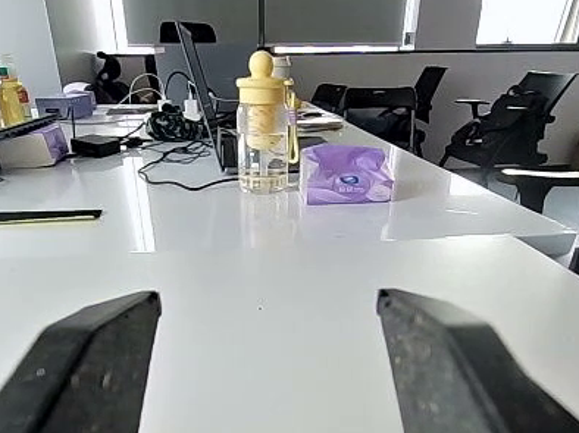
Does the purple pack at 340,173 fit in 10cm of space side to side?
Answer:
Yes.
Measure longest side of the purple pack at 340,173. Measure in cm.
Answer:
12.3cm.
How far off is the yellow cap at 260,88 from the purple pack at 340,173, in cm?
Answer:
15.6cm.
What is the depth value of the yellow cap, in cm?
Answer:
59.9cm.
